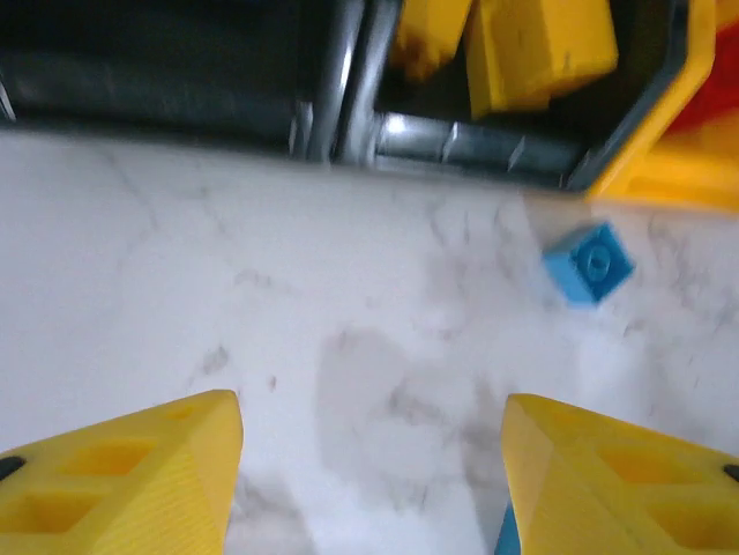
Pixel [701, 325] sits 10.6 inches from the camera.
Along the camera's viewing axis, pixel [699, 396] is 10.6 inches out.
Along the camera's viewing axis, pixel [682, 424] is 10.4 inches out.
